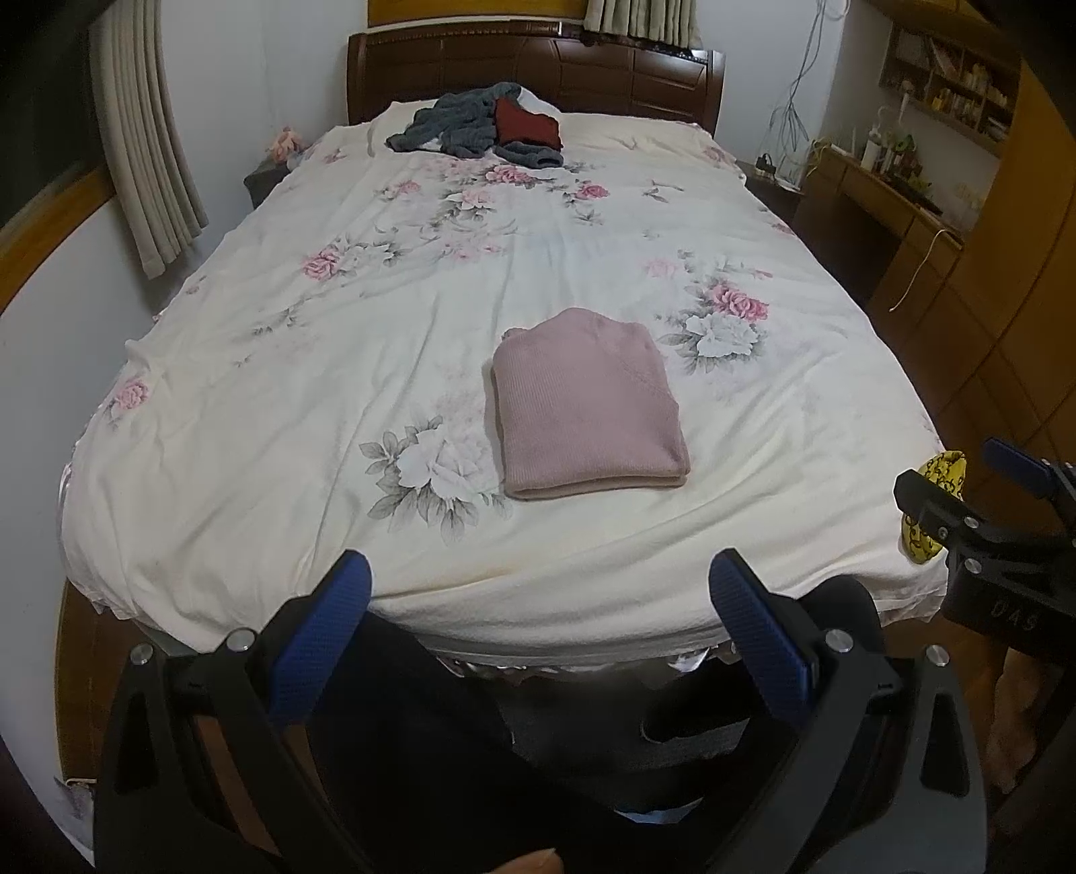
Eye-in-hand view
Query: How about the pink knitted garment seen at column 588, row 414, does it exceed 10 cm across? True or false?
Result: true
Query: How far into the scene is the white floral sheet seen at column 304, row 408, counting from the camera?
Result: 50.0 cm
Query: The pink knitted garment seen at column 588, row 414 is how far from the camera?
Result: 48.7 cm
